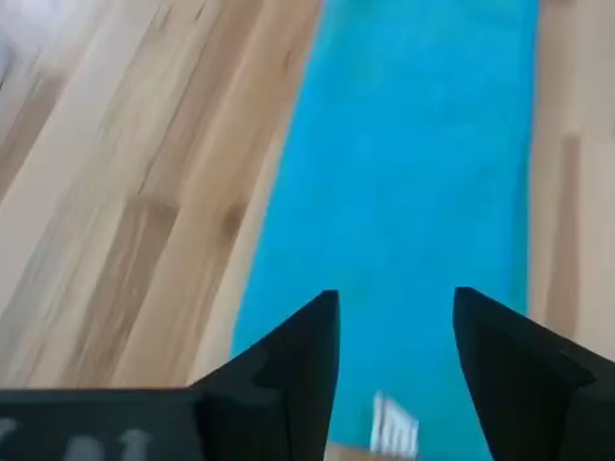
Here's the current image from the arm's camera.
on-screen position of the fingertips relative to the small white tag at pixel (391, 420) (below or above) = Above.
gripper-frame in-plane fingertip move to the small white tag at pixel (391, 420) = 0.3 in right; 4.0 in down.
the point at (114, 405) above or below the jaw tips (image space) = Below.
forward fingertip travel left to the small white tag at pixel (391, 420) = 2.5 in.
